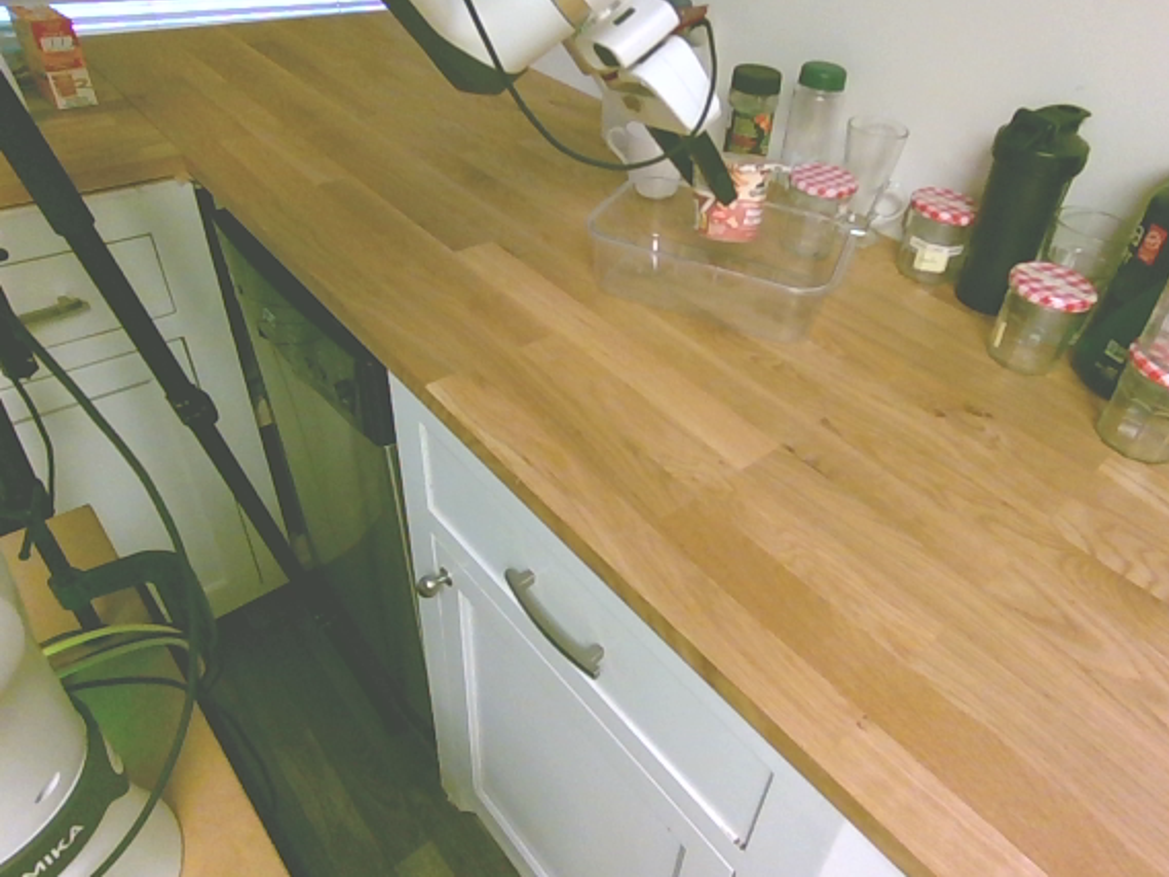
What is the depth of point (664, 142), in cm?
81.8
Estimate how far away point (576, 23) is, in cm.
62.4
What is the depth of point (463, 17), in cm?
58.9
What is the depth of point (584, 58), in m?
0.713
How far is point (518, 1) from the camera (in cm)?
58.8
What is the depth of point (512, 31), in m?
0.602
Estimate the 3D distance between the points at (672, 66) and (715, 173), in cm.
13.4
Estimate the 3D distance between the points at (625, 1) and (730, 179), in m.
0.192
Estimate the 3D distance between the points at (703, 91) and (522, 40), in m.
0.159
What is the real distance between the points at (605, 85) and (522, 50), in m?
0.210
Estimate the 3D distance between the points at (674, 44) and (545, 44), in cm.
11.2
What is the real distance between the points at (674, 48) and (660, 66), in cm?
2.0
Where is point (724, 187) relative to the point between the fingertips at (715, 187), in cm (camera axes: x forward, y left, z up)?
-3.5, -0.6, -0.8
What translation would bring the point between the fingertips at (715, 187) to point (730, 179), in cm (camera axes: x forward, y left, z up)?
-3.6, -1.2, -0.1
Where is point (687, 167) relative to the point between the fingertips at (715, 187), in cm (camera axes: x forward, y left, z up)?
0.8, 2.9, 2.3
